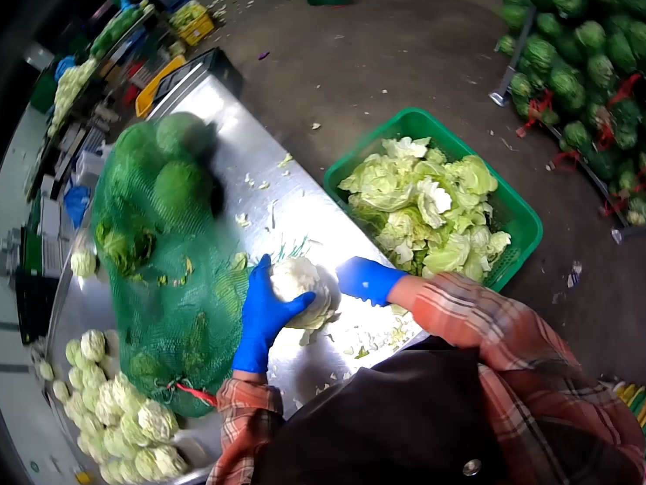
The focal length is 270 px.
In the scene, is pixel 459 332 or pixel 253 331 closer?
pixel 459 332

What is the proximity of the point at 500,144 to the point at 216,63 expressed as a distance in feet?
5.93

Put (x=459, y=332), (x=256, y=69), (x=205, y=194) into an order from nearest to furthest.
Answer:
(x=459, y=332) → (x=205, y=194) → (x=256, y=69)

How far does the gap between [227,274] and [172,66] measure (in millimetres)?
2140

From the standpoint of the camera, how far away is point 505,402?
14.6cm

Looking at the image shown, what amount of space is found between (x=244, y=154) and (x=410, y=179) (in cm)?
45.6

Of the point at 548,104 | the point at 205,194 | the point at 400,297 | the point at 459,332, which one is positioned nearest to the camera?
the point at 459,332

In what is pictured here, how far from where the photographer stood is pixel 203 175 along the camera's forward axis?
588 millimetres

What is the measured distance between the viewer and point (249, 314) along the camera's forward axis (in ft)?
1.28

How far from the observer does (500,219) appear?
76.7 cm

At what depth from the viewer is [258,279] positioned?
0.42 metres

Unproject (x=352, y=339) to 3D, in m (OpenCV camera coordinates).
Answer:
(0.052, 0.184, 0.484)

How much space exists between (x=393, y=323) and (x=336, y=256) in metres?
0.17

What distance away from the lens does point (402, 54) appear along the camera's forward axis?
135.0cm

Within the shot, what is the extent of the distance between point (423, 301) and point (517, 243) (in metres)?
0.67

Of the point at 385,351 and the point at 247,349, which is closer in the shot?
the point at 247,349

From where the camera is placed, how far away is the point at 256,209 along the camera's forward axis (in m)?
0.59

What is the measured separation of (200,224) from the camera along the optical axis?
0.53m

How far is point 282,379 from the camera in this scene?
19.85 inches

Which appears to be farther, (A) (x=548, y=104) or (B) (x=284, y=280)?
(A) (x=548, y=104)

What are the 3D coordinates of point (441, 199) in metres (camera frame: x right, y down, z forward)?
(0.326, -0.119, 0.686)

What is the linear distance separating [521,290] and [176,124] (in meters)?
1.48

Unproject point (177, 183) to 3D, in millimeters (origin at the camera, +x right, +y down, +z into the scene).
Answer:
(-318, -123, 509)
